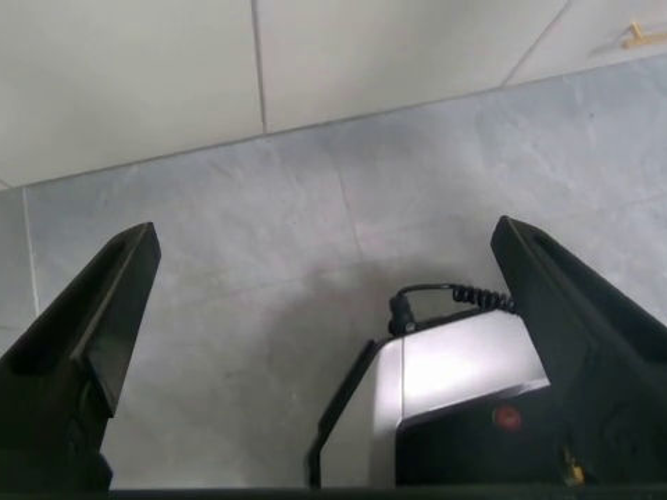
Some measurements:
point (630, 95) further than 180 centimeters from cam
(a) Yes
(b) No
b
